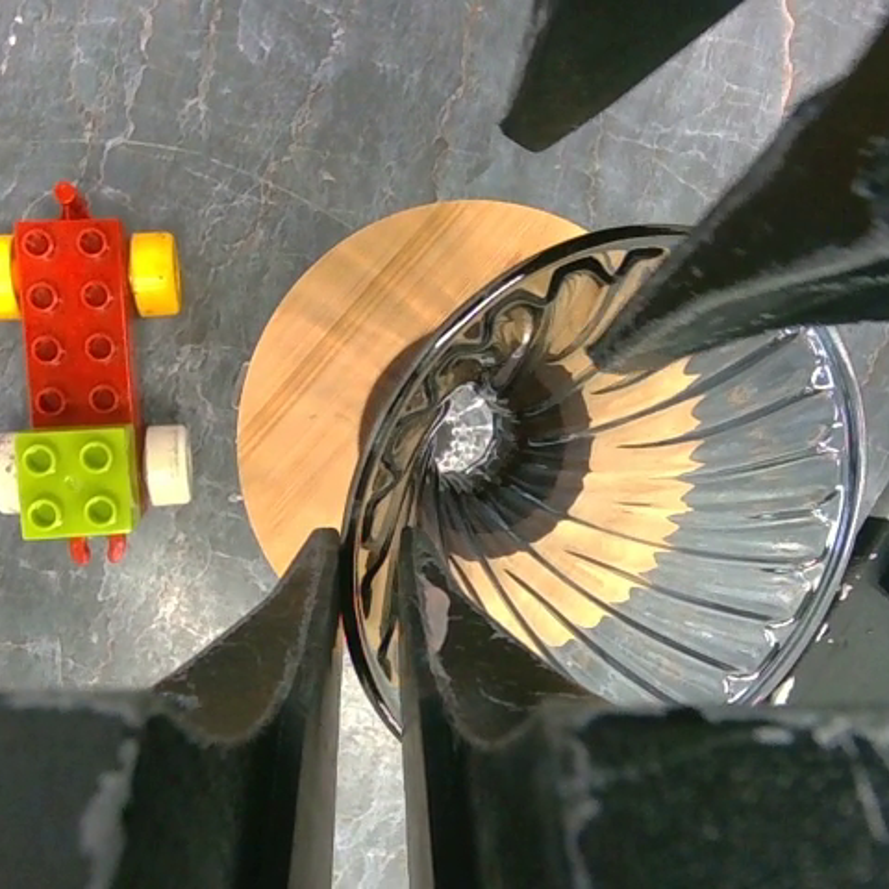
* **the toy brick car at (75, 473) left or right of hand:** left
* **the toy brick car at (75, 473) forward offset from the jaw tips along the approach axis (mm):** 63
